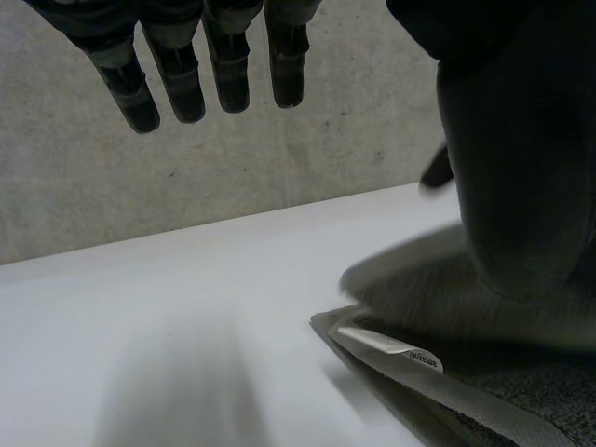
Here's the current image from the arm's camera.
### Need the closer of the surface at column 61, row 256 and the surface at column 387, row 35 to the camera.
the surface at column 61, row 256

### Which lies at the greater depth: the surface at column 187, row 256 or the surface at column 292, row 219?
the surface at column 292, row 219

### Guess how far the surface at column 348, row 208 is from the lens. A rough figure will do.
688 mm

